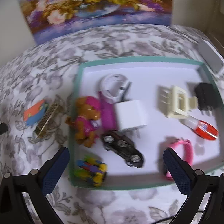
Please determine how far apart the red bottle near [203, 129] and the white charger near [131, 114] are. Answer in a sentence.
The Euclidean distance from the red bottle near [203, 129] to the white charger near [131, 114] measures 130 mm.
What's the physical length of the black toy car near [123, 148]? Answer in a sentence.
The estimated length of the black toy car near [123, 148] is 68 mm.
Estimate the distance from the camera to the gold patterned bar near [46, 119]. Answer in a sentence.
The picture puts the gold patterned bar near [46, 119] at a depth of 198 mm.
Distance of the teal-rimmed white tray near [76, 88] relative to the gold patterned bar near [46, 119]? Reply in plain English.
Straight-line distance, the gold patterned bar near [46, 119] to the teal-rimmed white tray near [76, 88]: 88 mm.
